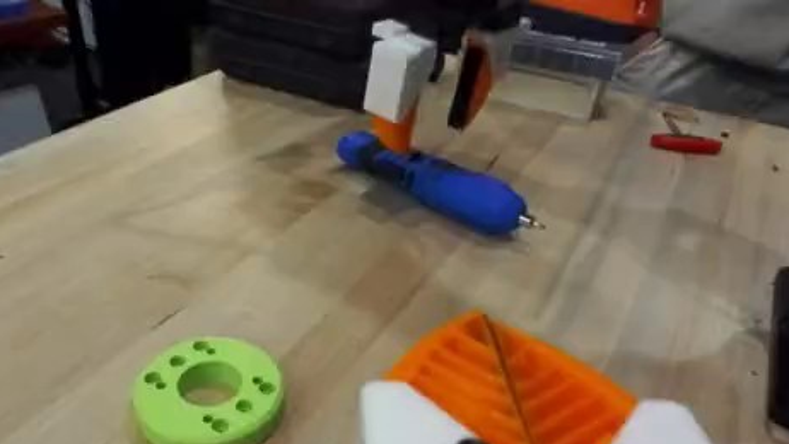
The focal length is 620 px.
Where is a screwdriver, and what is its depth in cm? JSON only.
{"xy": [461, 193], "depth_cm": 54.7}
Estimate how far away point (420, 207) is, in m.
0.593
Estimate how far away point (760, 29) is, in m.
0.814
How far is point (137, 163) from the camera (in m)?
0.637
